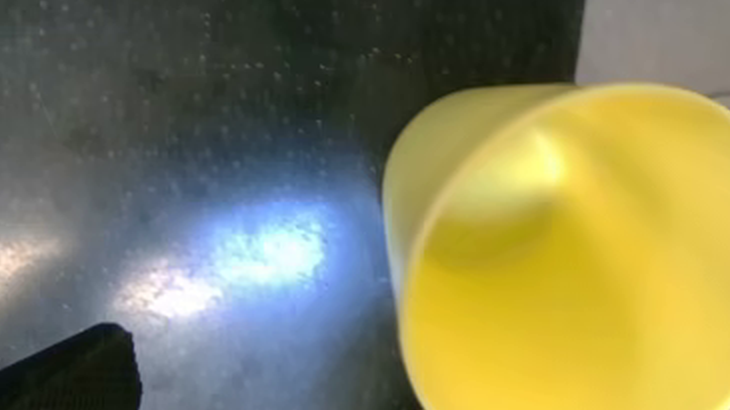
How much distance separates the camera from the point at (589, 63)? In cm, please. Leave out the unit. 19.4
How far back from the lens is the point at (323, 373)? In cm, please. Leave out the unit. 20.4
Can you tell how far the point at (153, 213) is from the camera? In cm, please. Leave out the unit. 18.2
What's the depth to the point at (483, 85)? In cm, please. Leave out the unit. 19.0
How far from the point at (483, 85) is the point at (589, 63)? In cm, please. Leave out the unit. 3.5
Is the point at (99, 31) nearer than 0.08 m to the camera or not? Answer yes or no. No
